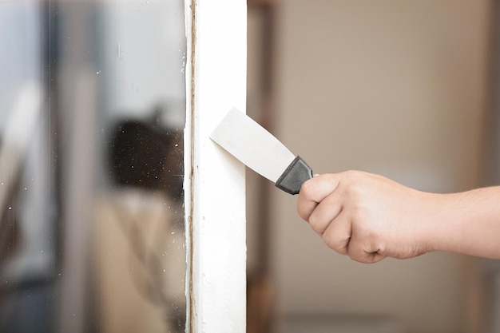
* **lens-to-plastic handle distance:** 20.1 inches
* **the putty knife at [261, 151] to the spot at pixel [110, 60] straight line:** 5.8 inches
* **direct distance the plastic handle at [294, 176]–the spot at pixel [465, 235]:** 5.8 inches
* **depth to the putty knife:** 19.8 inches
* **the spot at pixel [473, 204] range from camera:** 19.2 inches
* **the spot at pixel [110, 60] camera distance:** 19.8 inches
